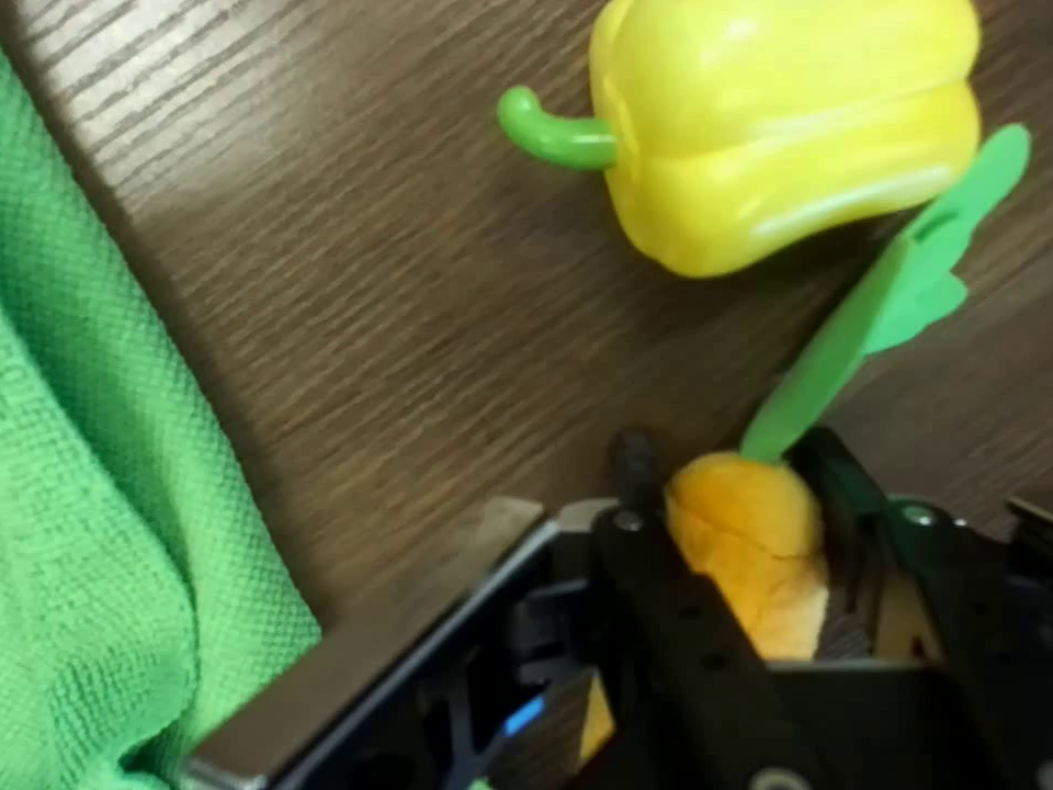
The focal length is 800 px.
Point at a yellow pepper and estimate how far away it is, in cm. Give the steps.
Location: (781, 124)
Edges: (511, 138), (978, 138)
Size in pixels = 978 - 511 = 467 px
True size: about 7.7 cm
Distance from the camera = focal length * true size / size in pixels = 800 * 7.7 / 467 = 13.2 cm
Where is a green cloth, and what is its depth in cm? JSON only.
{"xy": [103, 616], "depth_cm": 16.2}
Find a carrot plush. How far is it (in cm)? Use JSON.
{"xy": [743, 506], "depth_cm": 14.1}
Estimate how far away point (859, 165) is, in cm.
13.0
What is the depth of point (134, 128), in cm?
15.3
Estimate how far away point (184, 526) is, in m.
0.16
